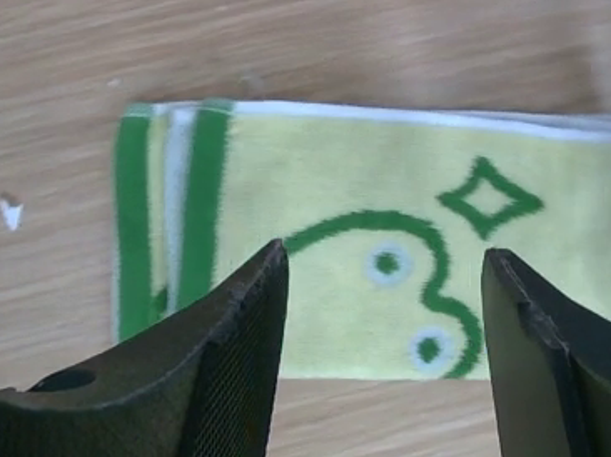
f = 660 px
Q: Which way, and how far, should the hand shift sideways to be centered on the towel located at 388,204? (in centimetres) Count right as positive.
A: -0.3
Q: If the gripper moves 7 cm in the direction it points, is it still short of the towel located at 388,204, or not? Yes or no?
A: Yes
